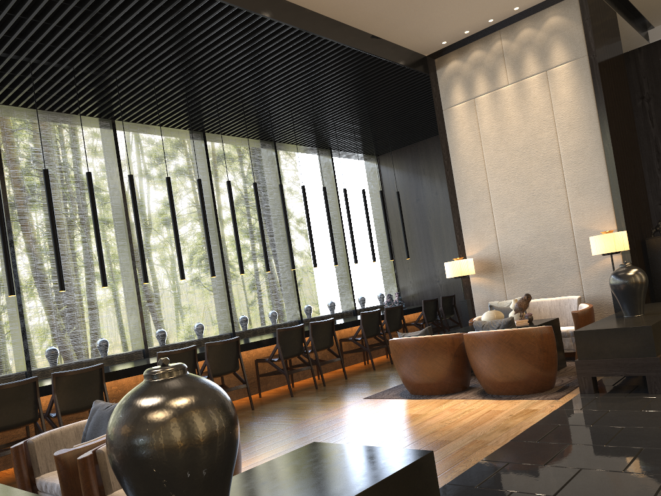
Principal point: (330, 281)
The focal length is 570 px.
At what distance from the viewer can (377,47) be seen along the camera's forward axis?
7.01 m

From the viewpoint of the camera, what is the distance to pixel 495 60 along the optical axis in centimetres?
726

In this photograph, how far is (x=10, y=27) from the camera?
556 cm

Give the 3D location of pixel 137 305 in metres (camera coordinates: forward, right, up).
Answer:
(7.71, -2.60, -0.32)

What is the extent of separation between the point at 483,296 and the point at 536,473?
15.7ft

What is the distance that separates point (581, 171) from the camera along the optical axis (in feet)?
21.9

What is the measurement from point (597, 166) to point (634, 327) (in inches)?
112

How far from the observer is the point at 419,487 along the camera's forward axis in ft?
6.18

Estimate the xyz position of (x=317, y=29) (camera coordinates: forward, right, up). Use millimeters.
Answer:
(6194, -136, 2736)

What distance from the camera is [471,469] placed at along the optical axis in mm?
3250

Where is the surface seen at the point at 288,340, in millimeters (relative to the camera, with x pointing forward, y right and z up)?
(6952, -514, -715)

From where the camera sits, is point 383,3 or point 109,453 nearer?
point 109,453

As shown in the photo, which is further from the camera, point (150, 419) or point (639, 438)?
point (639, 438)

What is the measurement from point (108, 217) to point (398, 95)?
15.9 meters

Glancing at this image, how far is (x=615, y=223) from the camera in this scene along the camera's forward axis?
6488mm

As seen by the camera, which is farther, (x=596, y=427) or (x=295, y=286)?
(x=295, y=286)

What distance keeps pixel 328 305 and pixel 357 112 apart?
3.48 metres

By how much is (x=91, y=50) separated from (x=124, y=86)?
39.1 inches

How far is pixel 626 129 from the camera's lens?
700cm

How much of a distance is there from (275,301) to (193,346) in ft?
12.4

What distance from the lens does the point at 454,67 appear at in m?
7.64

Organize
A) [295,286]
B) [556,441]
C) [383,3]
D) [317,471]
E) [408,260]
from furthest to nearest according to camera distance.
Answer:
[408,260] > [295,286] > [383,3] > [556,441] > [317,471]

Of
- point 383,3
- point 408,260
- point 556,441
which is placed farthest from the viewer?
point 408,260
